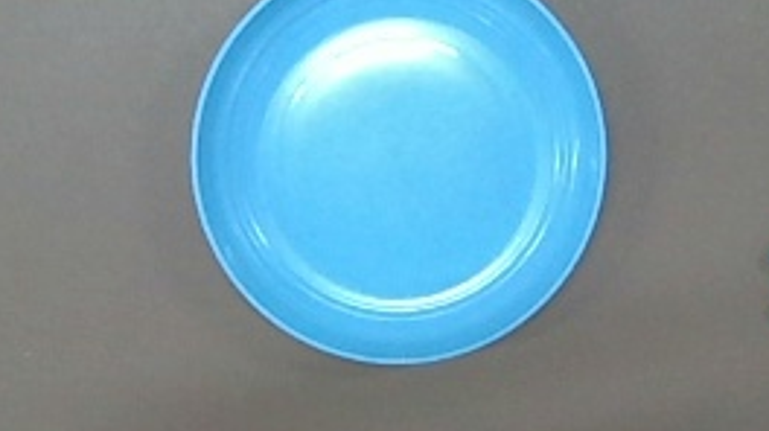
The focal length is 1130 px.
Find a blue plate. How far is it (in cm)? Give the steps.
Pixel: (403, 132)
Edge pixels: (193, 155), (604, 155)
Size in pixels = 604 - 193 = 411 px
True size ≈ 19.5 cm
Depth = focal length * true size / size in pixels = 1130 * 19.5 / 411 = 53.6 cm
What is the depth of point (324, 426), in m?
0.588
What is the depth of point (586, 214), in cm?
54.0
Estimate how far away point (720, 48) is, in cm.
54.8
